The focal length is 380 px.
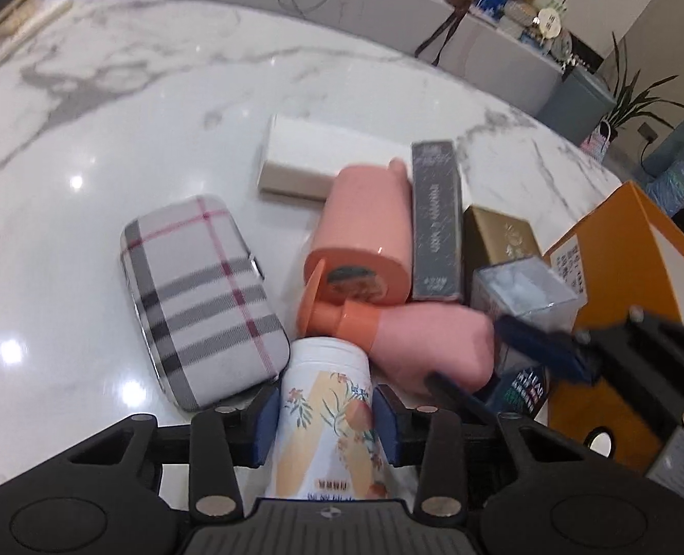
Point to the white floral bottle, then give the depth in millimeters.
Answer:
(326, 418), 135 millimeters

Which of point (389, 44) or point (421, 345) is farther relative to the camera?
point (389, 44)

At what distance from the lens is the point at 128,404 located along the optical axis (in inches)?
6.11

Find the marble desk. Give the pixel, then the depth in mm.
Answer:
[71, 166], 209 mm

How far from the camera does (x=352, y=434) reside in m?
0.133

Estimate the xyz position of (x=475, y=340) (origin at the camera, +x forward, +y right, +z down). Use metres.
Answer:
(0.184, 0.067, 0.031)

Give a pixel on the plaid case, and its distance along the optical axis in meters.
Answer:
[205,299], 0.168 meters

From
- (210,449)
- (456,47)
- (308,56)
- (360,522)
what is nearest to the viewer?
(360,522)

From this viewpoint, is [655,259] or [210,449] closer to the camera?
[210,449]

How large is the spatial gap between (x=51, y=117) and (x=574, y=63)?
6.470ft

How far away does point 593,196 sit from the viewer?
1.494ft

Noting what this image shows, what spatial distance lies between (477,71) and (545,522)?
1814mm

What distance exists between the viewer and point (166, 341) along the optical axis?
15.6 centimetres

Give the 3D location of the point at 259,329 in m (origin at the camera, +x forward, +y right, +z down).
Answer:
(0.169, -0.037, 0.023)

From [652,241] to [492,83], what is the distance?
1648 millimetres

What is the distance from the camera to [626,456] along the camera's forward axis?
0.152m

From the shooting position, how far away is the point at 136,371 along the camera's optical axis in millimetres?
164

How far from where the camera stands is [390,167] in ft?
0.735

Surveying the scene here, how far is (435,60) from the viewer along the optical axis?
146.5 cm

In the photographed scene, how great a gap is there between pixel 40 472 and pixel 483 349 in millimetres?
187
